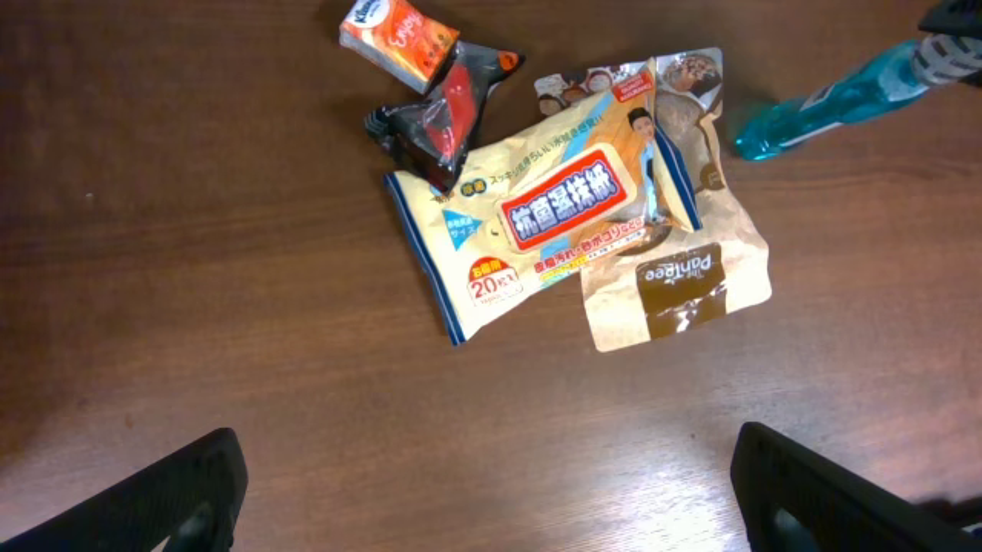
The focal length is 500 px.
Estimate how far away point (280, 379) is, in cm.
35.5
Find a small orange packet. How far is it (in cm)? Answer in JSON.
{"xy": [404, 40], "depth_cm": 35.9}
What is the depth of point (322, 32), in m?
0.380
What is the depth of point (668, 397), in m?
0.416
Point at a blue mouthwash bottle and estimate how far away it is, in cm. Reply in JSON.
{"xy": [918, 66], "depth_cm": 29.6}
